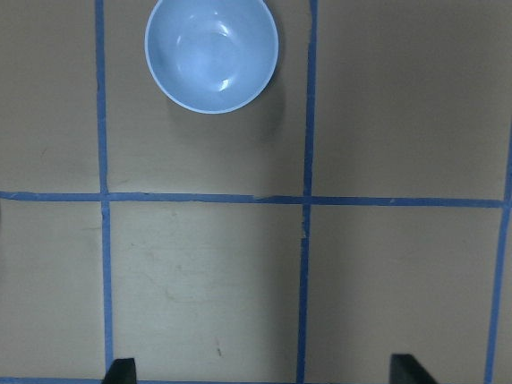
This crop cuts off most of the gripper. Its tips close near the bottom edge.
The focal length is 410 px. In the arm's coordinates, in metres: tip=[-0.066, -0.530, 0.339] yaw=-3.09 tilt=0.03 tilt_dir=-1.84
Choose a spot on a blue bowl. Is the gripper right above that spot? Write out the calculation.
Blue bowl: pixel (212, 49)
Spot straight below the gripper: (238, 239)
Error right in the picture ≈ -0.025 m
Error up in the picture ≈ 0.220 m
Picture right, in the arm's axes = (cos(yaw), sin(yaw)) = (cos(-3.09), sin(-3.09)) = (-0.999, -0.052)
Picture up, in the arm's axes = (-sin(yaw), cos(yaw)) = (0.052, -0.999)
Move = error right × picture right + error up × picture up = -0.025 × (-0.999, -0.052) + 0.220 × (0.052, -0.999) = (0.036, -0.218) m
New position = tip + move = (-0.066, -0.530) + (0.036, -0.218) = (-0.030, -0.748) m
Length of the move = √(0.036² + (-0.218)²) = 0.221 m
Lined up (within 0.02 m)? 0.221 ≥ 0.02, so no
